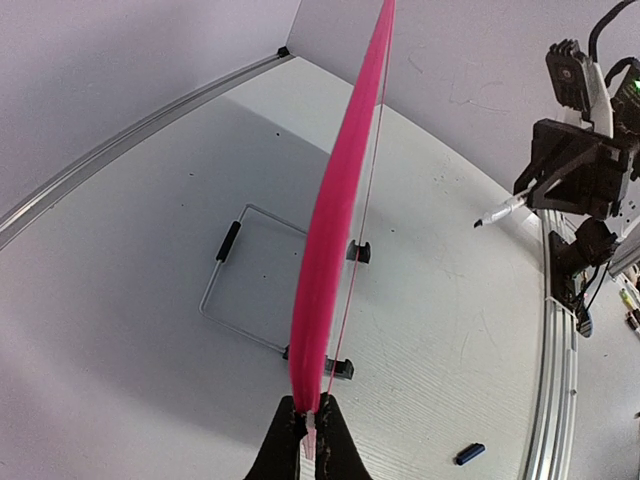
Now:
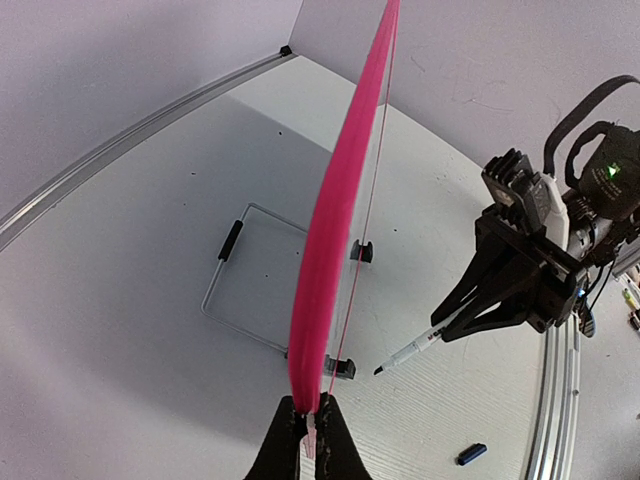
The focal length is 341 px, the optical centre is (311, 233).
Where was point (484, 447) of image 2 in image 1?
[482, 447]
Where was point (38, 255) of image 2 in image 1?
[36, 256]
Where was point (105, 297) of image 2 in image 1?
[103, 298]
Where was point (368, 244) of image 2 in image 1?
[365, 245]
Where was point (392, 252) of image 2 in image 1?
[389, 253]
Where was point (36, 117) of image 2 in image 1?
[34, 118]
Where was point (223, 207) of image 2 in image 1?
[221, 208]
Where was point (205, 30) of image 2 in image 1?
[203, 31]
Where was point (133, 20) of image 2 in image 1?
[131, 21]
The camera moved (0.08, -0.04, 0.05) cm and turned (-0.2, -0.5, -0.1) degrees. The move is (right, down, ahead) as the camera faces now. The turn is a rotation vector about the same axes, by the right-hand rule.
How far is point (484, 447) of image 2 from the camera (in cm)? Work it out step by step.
Same point in image 1: (482, 447)
Lens distortion: too large to triangulate
Depth by eye ≈ 32.2 cm
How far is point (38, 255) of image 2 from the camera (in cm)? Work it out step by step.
Same point in image 1: (36, 256)
Lens distortion: too large to triangulate
Depth by eye ≈ 30.1 cm
